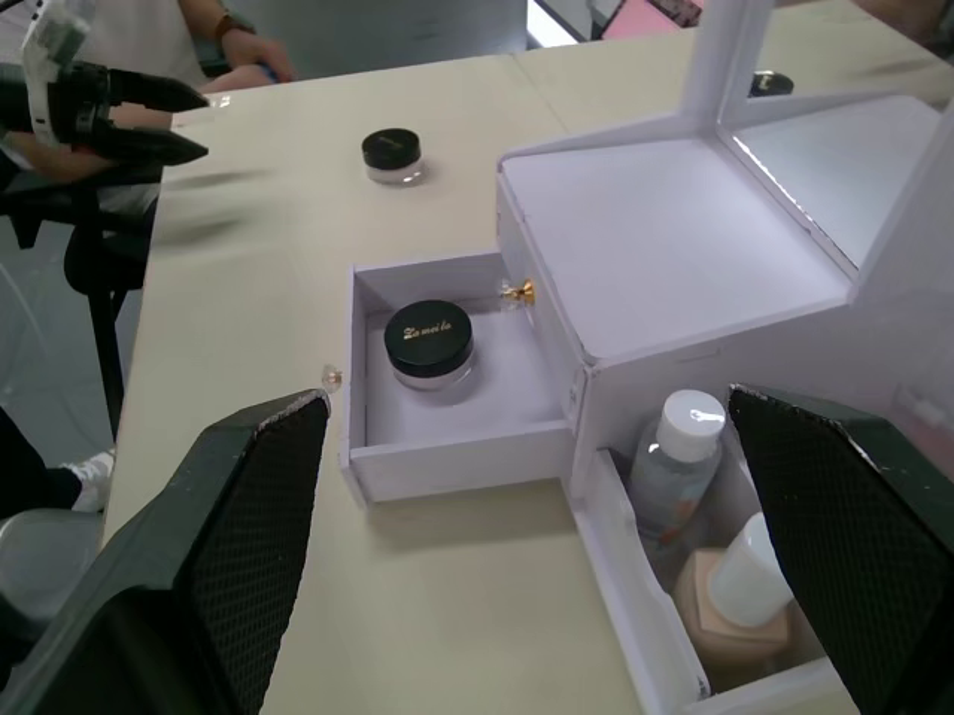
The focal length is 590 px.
Planning a pinch grasp: is the cap at (x=693, y=416) narrower than the 3.3 cm finger gap? Return a boolean.
Answer: true
distance from the beige bottle at (x=734, y=595) to the cap at (x=693, y=416)? Round it.
Answer: 7 cm
Next: the drawer at (x=479, y=443) or the beige bottle, which is closer to the camera?
Answer: the beige bottle
